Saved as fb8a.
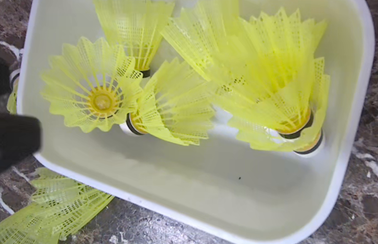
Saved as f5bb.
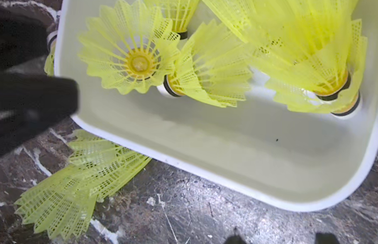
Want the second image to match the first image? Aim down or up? up
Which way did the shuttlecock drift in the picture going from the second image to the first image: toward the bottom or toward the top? toward the bottom
